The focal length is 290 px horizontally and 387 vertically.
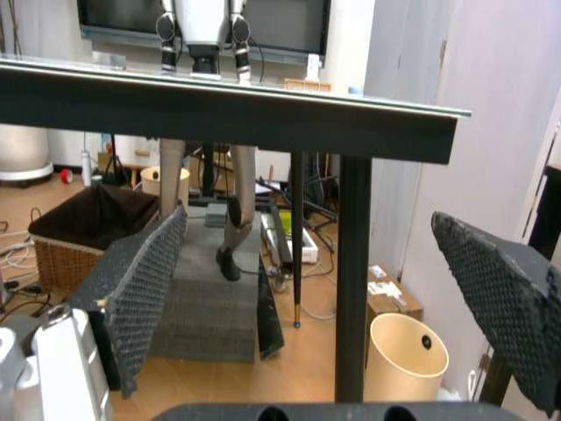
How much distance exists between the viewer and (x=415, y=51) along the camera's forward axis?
120.8 centimetres

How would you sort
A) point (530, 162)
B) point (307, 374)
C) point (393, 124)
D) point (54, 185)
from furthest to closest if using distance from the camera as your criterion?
1. point (54, 185)
2. point (307, 374)
3. point (530, 162)
4. point (393, 124)

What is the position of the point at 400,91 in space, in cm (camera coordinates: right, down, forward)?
(58.6, -43.7, 134.3)

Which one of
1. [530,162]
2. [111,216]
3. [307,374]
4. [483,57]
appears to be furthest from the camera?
[111,216]

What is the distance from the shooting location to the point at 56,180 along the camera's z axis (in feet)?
7.860

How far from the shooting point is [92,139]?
97.36 inches

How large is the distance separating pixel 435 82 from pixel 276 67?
5.397 ft

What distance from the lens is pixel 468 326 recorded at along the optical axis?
904 millimetres

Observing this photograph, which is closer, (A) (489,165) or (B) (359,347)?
(B) (359,347)

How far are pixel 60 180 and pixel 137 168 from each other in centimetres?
72.2

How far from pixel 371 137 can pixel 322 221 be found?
1.939m

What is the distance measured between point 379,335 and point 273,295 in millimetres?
617

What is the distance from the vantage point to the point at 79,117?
0.954 feet

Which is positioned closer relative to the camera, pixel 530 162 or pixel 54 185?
pixel 530 162

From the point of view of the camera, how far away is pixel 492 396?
669 mm

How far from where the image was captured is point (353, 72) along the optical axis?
2.511 meters

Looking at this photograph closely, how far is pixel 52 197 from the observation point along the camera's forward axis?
2097mm

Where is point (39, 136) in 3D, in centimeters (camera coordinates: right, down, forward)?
(-188.1, -46.1, 222.6)

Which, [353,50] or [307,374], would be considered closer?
[307,374]

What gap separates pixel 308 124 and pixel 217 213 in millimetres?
1523

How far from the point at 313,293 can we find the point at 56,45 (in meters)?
2.580

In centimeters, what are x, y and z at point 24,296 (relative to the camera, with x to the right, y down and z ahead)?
(-111.1, 27.0, 123.8)

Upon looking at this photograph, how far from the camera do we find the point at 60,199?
2070mm
